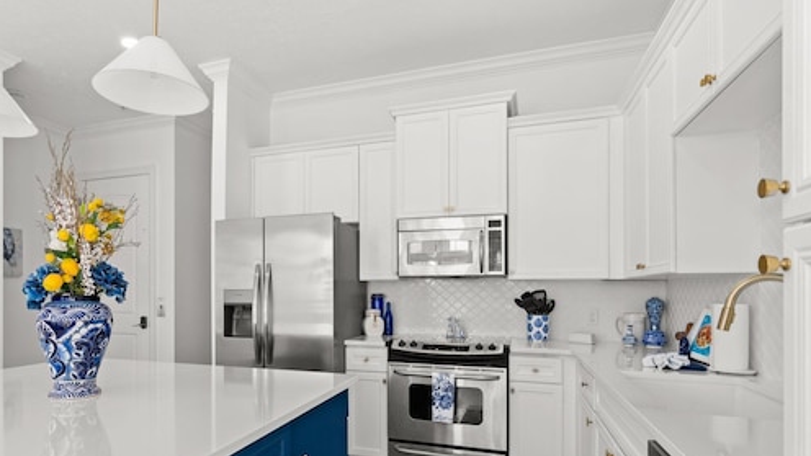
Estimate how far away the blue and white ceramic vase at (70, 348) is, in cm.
165.9
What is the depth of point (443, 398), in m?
3.36
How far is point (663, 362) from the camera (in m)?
2.33
